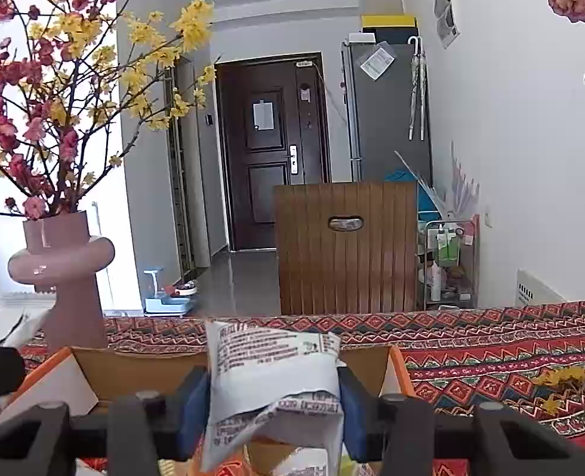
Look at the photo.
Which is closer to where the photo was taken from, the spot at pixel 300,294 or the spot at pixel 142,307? spot at pixel 300,294
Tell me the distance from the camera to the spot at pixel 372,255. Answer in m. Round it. 1.2
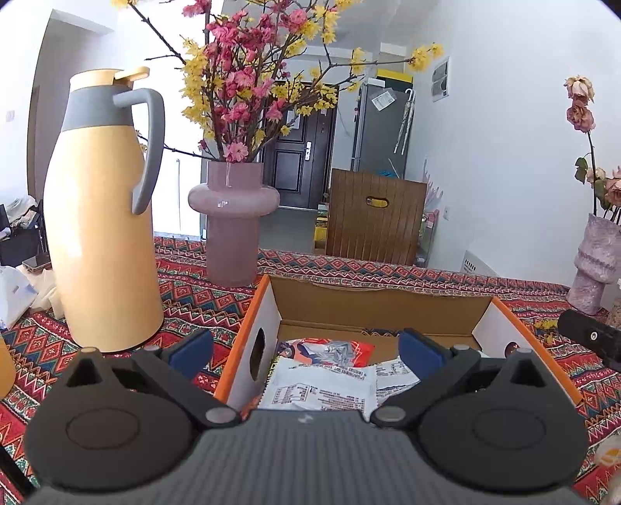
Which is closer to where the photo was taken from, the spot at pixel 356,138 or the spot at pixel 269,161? spot at pixel 356,138
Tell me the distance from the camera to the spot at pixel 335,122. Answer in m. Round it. 4.2
